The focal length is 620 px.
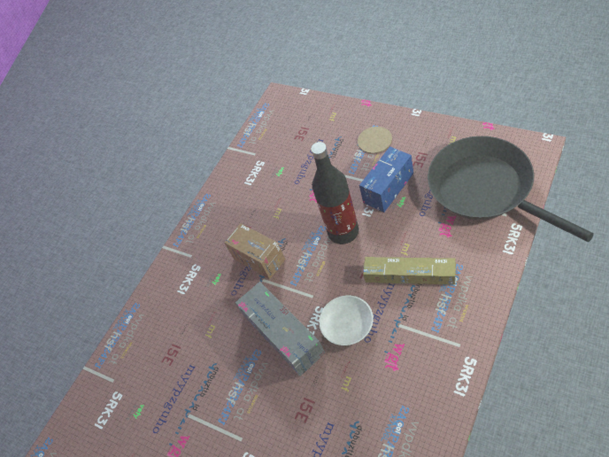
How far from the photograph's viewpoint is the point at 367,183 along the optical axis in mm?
1439

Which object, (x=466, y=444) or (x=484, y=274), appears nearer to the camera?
(x=466, y=444)

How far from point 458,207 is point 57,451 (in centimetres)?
102.6

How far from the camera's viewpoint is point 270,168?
1629 millimetres

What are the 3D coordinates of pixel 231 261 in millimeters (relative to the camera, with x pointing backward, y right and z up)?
(-1488, -176, -80)

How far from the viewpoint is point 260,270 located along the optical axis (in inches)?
56.07

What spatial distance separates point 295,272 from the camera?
1.432m

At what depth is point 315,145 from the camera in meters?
1.230

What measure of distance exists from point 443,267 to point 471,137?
0.364m

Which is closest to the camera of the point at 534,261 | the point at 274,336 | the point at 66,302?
the point at 274,336

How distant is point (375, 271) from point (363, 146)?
1.306 feet

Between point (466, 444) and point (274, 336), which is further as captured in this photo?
point (274, 336)

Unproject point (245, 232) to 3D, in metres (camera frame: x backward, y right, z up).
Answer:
(-1.433, -0.137, -0.009)

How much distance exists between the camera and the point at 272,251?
1393 millimetres

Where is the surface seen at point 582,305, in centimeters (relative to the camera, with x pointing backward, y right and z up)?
(-207.2, 94.3, -26.0)

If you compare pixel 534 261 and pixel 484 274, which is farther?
pixel 534 261

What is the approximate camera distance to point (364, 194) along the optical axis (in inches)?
57.56

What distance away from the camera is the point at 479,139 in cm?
148.3

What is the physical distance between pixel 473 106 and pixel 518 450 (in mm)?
1455

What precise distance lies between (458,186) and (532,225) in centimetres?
19.7

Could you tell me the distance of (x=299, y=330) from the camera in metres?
1.273

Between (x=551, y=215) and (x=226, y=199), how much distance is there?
79.0 centimetres

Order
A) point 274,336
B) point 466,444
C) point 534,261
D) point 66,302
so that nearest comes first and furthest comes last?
point 466,444
point 274,336
point 534,261
point 66,302
